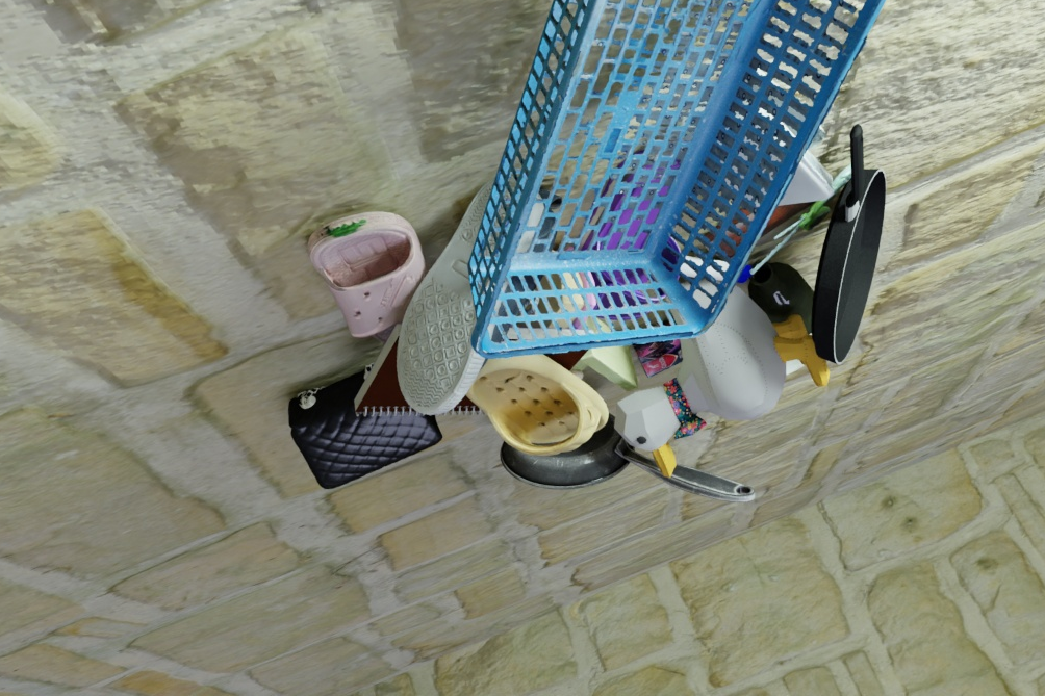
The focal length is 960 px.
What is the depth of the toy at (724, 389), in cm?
118.9
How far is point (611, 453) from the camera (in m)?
1.269
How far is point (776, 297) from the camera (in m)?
1.218
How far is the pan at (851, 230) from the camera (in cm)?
103.9
